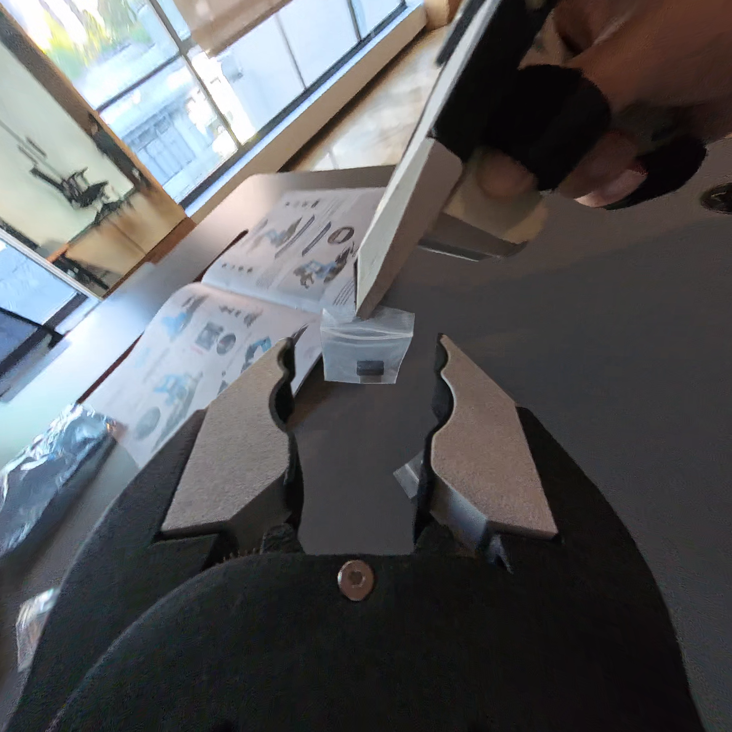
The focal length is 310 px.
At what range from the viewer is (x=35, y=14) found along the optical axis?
207.2cm

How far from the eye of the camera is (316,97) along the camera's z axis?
355.8 cm

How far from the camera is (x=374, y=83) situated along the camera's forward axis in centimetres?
409.6

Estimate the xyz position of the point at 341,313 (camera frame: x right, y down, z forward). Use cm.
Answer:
(-1.0, -2.2, 13.0)

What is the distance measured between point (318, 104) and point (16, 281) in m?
3.42

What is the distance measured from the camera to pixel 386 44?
4034 mm

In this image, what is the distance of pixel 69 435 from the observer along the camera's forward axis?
0.32m

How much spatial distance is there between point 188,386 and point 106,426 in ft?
0.34

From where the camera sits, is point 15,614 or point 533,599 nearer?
point 533,599

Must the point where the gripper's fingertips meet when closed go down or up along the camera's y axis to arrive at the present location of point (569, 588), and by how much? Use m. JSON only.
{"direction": "down", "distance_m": 0.052}

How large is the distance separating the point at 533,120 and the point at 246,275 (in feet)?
1.21

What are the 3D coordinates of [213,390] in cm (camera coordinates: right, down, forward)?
(-14.9, 2.4, 30.0)

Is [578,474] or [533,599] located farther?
[578,474]

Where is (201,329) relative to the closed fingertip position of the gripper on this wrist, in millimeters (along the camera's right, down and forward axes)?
(-190, -28, 203)

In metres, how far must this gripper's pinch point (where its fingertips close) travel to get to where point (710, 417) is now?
0.18

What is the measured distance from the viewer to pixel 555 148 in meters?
0.09

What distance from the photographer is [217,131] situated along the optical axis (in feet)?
10.36

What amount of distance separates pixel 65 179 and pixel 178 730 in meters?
3.03

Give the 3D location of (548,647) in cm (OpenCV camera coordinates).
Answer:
(2.6, 3.9, 4.3)

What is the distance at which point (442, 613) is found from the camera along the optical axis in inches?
1.82

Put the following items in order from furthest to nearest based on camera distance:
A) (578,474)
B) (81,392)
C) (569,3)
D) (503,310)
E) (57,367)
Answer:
(57,367), (81,392), (503,310), (569,3), (578,474)

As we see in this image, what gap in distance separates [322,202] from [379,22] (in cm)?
589.1

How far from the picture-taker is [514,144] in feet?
0.32

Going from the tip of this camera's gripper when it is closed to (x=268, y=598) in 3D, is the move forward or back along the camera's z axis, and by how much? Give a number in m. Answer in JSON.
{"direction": "back", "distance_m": 0.105}

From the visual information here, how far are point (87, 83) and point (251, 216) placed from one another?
3.29 m

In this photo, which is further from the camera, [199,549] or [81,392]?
[81,392]

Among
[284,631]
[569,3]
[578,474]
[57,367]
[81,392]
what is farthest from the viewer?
[57,367]
